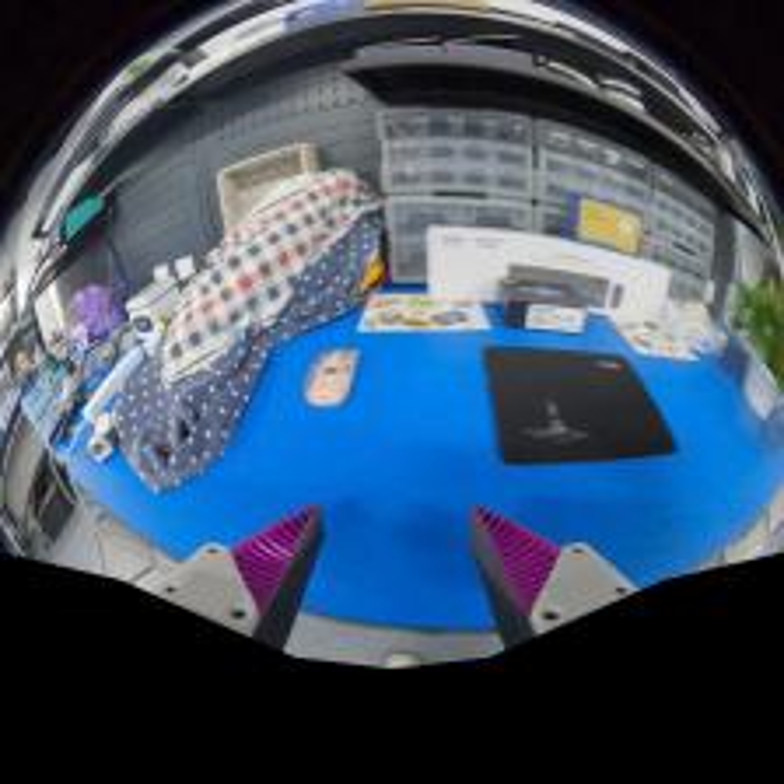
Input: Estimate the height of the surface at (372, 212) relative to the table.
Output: 6.7 inches
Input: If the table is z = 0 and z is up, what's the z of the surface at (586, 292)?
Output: 1.9 inches
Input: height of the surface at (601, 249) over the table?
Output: 5.7 inches
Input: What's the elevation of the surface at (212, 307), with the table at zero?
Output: 4.0 inches
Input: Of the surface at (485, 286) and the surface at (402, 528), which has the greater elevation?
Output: the surface at (485, 286)
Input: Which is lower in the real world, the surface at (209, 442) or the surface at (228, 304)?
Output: the surface at (209, 442)
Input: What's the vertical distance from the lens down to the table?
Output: 9.5 inches
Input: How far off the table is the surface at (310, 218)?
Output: 7.3 inches
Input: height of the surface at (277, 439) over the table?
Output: 0.0 inches
